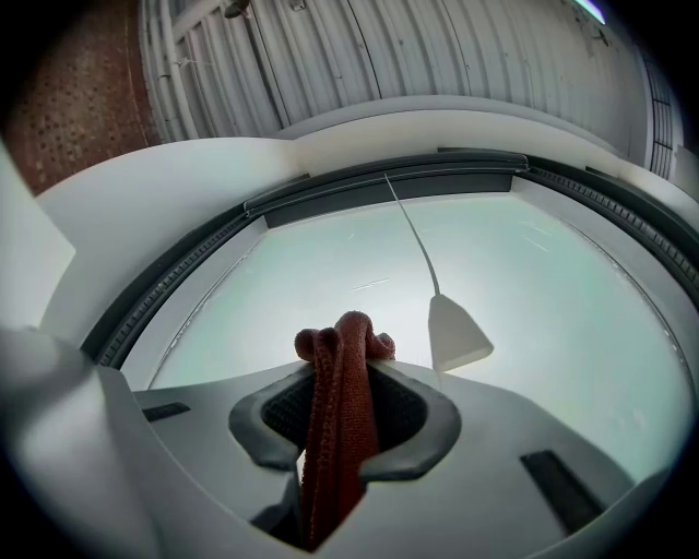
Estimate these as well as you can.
Query: What's the z-distance of the spot at pixel (x=418, y=178) from the camera? Give it in centimeters. Tell me briefly.
Result: I'd say 35.8 cm.
Query: Which has the larger distance to the camera, the spot at pixel (x=319, y=304) or the dark red cloth at pixel (x=341, y=392)? Tell me briefly.
Result: The spot at pixel (x=319, y=304) sits farther back.
Query: Of the spot at pixel (x=367, y=229) and the spot at pixel (x=310, y=147), which lies nearer to the camera? Tell me briefly.
Result: The spot at pixel (x=367, y=229), I think.
